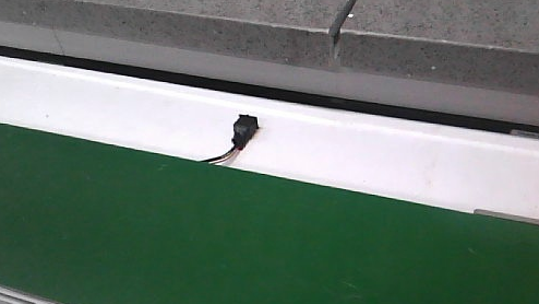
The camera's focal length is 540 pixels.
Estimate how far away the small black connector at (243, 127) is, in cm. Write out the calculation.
Real span: about 3.8 cm
Edge pixels: (233, 145), (252, 115)
Apparent span = sqrt((252 - 233)^2 + (145 - 115)^2) = 36 px
Distance = focal length * real span / apparent span = 540 * 3.8 / 36 = 57.0 cm
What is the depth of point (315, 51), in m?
0.524
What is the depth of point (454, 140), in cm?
52.7
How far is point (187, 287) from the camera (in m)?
0.355
